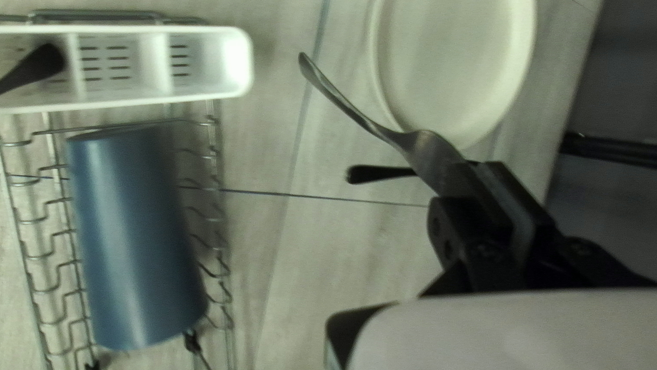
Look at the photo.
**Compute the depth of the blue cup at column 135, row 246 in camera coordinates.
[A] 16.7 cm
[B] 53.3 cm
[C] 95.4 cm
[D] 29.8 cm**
D

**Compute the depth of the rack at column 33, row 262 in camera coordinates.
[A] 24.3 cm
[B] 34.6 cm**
B

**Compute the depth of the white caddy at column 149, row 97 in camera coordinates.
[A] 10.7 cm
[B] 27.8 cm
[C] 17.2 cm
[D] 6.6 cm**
B

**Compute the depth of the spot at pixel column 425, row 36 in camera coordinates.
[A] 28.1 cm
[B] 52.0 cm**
B

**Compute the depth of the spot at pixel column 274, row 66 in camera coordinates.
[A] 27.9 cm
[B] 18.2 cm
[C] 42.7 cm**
C

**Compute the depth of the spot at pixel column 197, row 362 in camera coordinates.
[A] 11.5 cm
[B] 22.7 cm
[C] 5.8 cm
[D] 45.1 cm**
D

